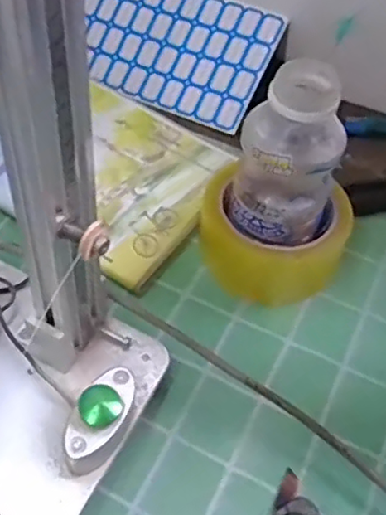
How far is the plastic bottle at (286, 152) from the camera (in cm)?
41.2
